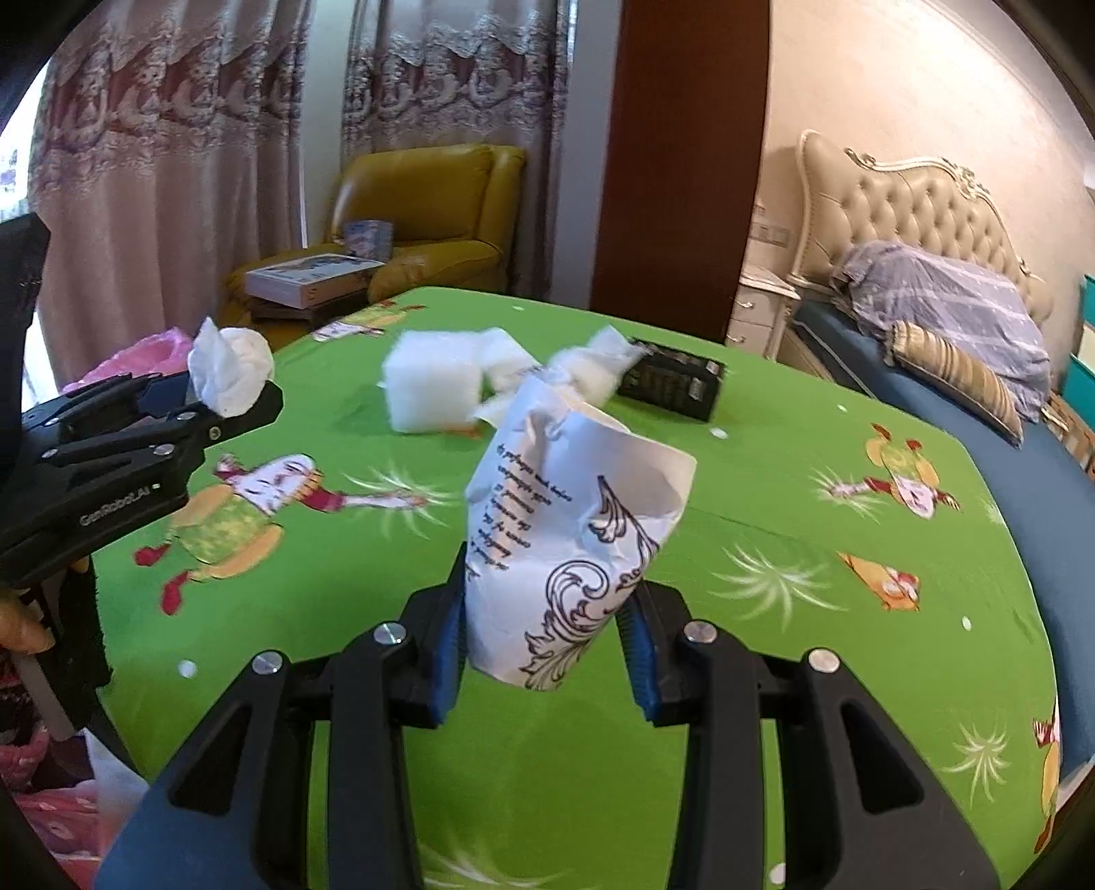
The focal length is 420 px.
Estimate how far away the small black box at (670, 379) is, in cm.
33.5
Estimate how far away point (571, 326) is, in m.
0.466
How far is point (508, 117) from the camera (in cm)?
135.8
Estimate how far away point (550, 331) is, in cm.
45.0
